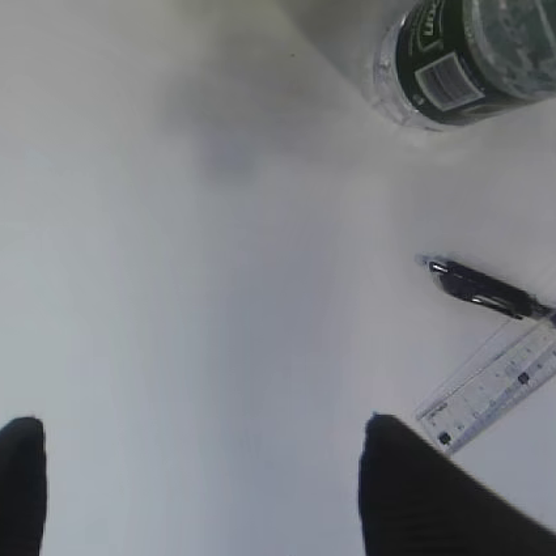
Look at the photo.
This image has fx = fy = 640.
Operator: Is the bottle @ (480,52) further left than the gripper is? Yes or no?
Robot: No.
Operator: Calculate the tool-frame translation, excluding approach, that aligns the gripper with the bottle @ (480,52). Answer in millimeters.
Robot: Right: 100 millimeters, up: 69 millimeters.
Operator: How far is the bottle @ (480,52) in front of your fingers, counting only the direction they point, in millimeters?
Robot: 148 millimeters.
